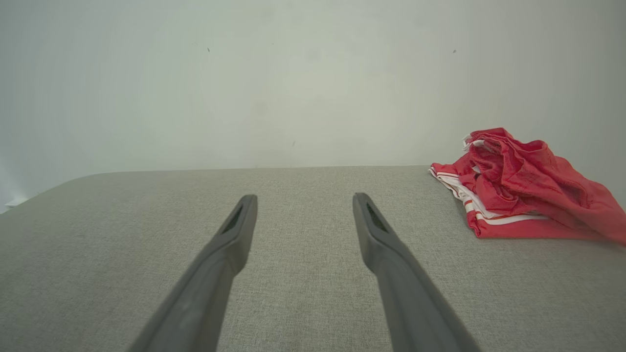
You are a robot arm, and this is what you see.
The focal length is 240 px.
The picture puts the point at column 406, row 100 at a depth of 23 inches.
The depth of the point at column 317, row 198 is 14 inches.
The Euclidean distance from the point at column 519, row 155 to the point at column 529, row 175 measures 1 inch.
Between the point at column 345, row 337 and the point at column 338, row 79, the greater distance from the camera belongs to the point at column 338, row 79.
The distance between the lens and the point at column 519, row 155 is 10 inches.
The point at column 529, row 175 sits 10 inches from the camera.
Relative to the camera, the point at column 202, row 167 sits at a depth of 29 inches.
